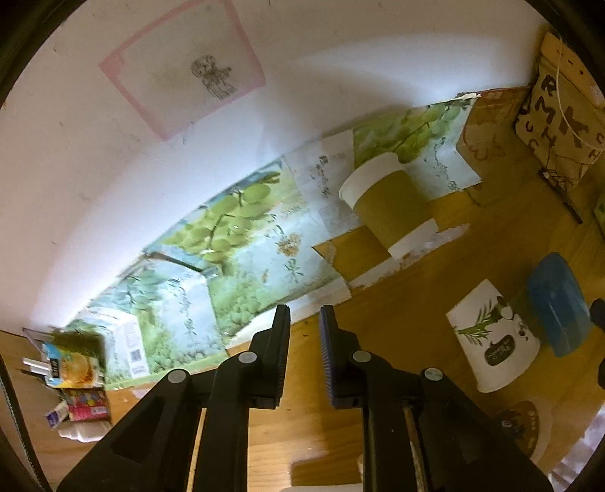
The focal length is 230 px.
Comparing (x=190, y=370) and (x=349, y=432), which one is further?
(x=190, y=370)

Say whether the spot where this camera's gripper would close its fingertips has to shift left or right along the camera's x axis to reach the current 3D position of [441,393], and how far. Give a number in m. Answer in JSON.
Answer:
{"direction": "right", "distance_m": 0.043}

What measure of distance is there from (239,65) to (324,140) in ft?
0.301

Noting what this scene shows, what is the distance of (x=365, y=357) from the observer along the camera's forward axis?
0.251 feet

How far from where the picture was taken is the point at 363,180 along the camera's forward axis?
189 millimetres

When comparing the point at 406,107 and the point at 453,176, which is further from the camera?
the point at 453,176

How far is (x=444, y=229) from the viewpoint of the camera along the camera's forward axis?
0.222m

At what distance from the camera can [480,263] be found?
0.199 metres

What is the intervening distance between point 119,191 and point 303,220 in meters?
0.192

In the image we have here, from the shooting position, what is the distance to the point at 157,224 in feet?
0.560

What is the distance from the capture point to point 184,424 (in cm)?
4.7

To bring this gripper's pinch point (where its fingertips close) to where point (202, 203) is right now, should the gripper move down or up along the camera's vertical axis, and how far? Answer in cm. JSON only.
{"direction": "up", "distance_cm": 7.6}

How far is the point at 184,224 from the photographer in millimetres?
186

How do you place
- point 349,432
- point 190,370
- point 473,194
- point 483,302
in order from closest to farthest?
point 483,302, point 349,432, point 473,194, point 190,370

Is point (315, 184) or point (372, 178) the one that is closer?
point (372, 178)

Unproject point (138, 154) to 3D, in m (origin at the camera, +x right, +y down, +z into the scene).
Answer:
(-0.105, -0.063, 0.111)

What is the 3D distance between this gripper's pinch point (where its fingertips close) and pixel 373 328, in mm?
114

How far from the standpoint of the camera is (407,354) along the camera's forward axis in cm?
19.5

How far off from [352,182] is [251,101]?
11.3 cm

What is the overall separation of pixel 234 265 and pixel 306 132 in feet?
0.575

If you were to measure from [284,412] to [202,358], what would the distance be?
11.7 centimetres

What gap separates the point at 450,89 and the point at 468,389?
0.296 m

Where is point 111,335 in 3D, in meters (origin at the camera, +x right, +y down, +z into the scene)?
(-0.352, 0.152, 0.298)

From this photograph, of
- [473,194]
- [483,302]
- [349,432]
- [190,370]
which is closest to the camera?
[483,302]

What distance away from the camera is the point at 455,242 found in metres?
0.214

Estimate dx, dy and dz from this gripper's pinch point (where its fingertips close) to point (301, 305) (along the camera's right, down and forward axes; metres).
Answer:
(-0.002, 0.019, 0.106)

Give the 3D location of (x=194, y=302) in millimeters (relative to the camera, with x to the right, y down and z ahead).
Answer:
(-138, 63, 270)
